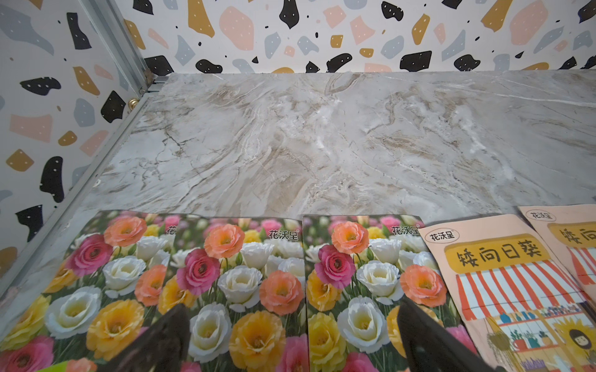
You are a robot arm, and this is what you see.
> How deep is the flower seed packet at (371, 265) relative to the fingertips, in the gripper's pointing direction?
70 mm more.
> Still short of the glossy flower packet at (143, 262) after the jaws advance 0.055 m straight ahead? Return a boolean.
True
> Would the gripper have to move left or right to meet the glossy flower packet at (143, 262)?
Confirmed: left.
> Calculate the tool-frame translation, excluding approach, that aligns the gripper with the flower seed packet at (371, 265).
Shift 65 mm right and 42 mm down.
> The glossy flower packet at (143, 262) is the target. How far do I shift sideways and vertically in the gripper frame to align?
It's 129 mm left and 42 mm down.
